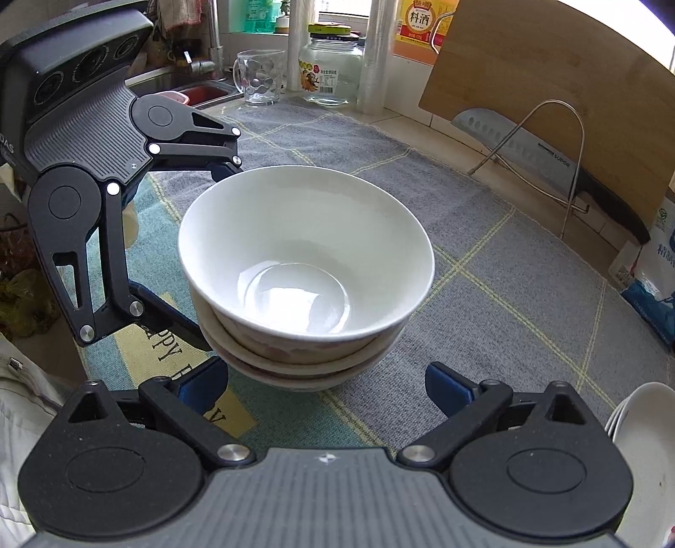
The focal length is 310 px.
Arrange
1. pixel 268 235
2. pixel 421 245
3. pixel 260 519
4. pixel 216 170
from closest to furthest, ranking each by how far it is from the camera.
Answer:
pixel 260 519
pixel 421 245
pixel 268 235
pixel 216 170

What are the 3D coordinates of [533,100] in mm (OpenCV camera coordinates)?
(255, -233, 271)

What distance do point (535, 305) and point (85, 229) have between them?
322 mm

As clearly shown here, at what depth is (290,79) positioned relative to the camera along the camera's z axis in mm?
512

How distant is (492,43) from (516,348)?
14.74 inches

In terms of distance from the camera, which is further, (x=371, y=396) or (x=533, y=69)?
(x=533, y=69)

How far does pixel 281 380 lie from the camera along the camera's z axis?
125 millimetres

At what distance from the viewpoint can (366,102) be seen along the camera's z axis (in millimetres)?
454

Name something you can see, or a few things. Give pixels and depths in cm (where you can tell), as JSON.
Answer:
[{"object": "wire rack", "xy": [549, 169]}, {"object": "sink", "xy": [203, 91], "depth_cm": 59.2}, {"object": "jar", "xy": [331, 70], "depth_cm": 41.8}, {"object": "glass mug", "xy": [257, 78]}]

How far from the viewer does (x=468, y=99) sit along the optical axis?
32.4 centimetres

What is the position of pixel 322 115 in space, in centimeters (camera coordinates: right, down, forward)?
(-0.6, -26.7, 43.0)

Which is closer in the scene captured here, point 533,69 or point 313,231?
point 313,231

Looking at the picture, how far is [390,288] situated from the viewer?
0.142 meters

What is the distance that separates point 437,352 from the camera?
198 millimetres

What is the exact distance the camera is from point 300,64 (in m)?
0.441

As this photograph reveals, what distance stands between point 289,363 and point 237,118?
0.424 metres

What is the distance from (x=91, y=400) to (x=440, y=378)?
0.397 ft

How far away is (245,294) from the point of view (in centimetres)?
13.8
